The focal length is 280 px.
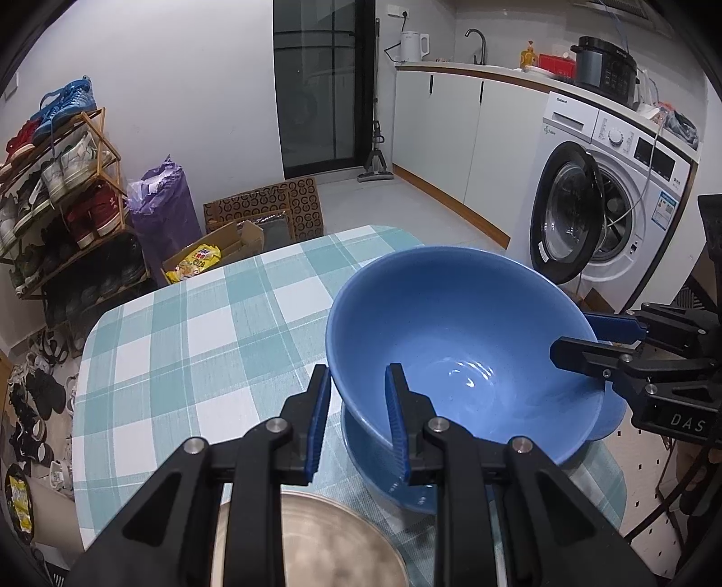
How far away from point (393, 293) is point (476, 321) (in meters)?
0.075

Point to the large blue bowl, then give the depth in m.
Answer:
(455, 342), 0.209 m

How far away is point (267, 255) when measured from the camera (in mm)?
486

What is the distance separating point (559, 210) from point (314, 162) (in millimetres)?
1541

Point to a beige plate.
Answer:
(311,537)

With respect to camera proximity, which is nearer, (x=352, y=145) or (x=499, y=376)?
(x=499, y=376)

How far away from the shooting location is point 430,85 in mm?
1234

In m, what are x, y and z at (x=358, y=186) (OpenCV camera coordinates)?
(-0.007, -0.786, 1.808)

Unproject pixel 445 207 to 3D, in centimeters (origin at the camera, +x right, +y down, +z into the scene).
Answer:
(53.8, -57.3, 159.7)

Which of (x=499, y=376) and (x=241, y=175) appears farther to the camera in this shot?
(x=241, y=175)

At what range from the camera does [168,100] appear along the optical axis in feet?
2.000

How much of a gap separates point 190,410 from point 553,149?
123.4cm

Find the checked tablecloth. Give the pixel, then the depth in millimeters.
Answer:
(203,342), 346 millimeters

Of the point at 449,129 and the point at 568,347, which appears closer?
the point at 568,347

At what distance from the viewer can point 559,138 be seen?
674 millimetres

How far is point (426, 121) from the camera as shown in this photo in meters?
1.420

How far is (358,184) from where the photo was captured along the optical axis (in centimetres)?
182.1

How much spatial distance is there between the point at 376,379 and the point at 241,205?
105.4cm

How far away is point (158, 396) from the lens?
27.9cm

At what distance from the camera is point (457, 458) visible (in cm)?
6.2
